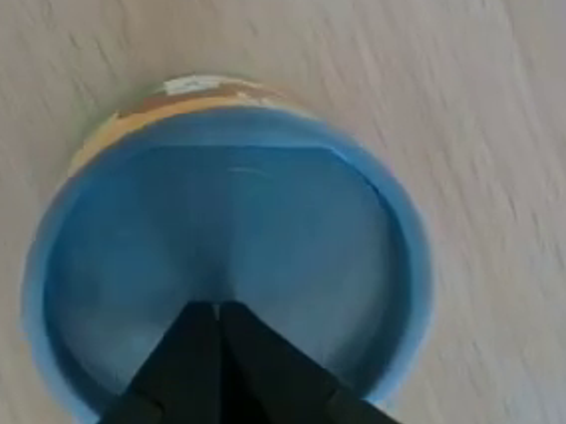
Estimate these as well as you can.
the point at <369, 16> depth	12.5 centimeters
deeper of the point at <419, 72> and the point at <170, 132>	the point at <419, 72>
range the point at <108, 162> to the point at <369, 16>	5.6 centimeters
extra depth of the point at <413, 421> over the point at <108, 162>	5.8 centimeters
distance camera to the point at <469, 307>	15.6 centimeters
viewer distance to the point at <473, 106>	13.7 centimeters
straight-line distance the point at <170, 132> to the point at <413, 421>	10.0 centimeters
